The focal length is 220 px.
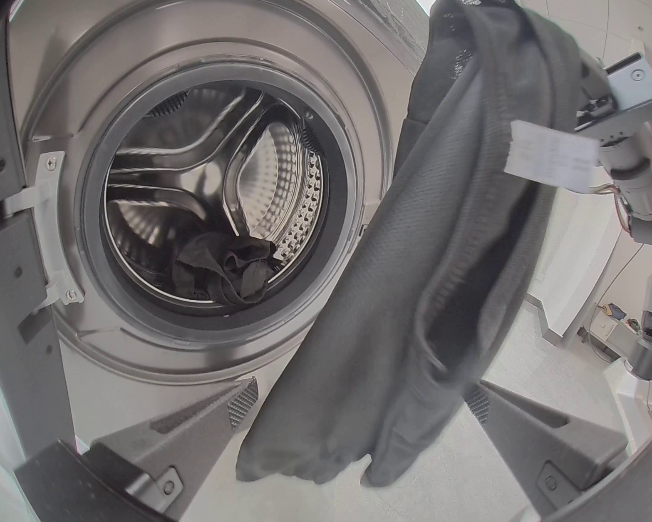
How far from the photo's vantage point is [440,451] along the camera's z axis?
360 mm

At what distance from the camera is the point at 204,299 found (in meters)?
0.31

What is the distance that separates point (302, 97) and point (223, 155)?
290mm

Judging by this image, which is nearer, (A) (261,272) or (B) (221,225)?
(A) (261,272)

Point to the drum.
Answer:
(280,169)

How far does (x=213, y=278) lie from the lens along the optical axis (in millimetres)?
312

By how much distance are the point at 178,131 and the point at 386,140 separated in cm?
37.9

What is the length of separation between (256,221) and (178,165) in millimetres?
222

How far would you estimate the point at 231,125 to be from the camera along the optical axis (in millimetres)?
390

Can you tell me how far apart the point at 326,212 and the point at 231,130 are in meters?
0.28

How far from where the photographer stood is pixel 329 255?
0.34m

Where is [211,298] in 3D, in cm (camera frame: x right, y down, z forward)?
(-17.6, 5.5, 31.3)

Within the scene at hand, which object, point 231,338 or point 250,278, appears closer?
point 231,338

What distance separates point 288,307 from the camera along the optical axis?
32.4 cm

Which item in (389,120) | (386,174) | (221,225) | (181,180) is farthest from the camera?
(221,225)

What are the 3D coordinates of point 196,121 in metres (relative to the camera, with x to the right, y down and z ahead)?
(-0.256, -0.269, 0.350)

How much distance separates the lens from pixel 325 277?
13.33 inches

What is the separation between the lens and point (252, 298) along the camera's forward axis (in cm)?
32.6
